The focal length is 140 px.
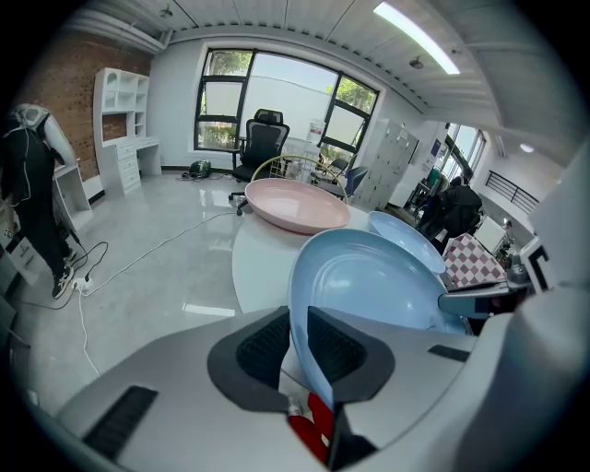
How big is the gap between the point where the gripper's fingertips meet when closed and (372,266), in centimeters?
10.3

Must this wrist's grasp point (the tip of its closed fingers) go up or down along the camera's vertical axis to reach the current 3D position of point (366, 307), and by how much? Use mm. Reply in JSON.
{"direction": "down", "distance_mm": 24}

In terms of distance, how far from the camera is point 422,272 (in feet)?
0.492

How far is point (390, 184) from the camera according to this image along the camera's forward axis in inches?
100.34

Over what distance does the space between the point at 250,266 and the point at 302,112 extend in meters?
3.175

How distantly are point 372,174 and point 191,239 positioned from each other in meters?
3.028

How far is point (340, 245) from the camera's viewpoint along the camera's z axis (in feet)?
0.526

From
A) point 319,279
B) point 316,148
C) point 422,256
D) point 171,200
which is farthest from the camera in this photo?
point 316,148

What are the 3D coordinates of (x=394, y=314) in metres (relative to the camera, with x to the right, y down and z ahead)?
(0.116, 0.092, 0.136)

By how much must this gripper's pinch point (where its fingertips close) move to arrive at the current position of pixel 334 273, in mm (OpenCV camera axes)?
(32, -15, 37)

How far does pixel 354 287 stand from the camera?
0.480ft

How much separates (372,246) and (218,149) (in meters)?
3.365

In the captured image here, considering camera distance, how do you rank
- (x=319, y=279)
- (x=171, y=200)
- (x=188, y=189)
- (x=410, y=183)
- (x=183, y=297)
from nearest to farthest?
(x=319, y=279), (x=183, y=297), (x=171, y=200), (x=188, y=189), (x=410, y=183)

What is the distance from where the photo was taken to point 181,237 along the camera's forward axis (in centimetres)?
98.7

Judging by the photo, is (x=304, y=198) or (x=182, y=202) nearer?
(x=304, y=198)

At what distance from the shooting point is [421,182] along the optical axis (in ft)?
9.238

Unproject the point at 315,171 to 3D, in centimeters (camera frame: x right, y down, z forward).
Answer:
(33.1, -120.3, 236.8)

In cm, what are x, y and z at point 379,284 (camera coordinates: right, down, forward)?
(10.1, 5.7, 15.3)

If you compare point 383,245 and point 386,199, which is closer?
point 383,245

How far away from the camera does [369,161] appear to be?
7.680 ft

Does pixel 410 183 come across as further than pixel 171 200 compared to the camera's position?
Yes

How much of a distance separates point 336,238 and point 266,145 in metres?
1.737

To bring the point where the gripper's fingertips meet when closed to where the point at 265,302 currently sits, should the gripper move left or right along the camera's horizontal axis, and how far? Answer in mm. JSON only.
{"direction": "left", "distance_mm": 44}

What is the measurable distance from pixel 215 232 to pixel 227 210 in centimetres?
40.4

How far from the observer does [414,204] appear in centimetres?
321.9

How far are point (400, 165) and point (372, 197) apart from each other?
91.0cm

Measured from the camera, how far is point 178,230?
3.375ft
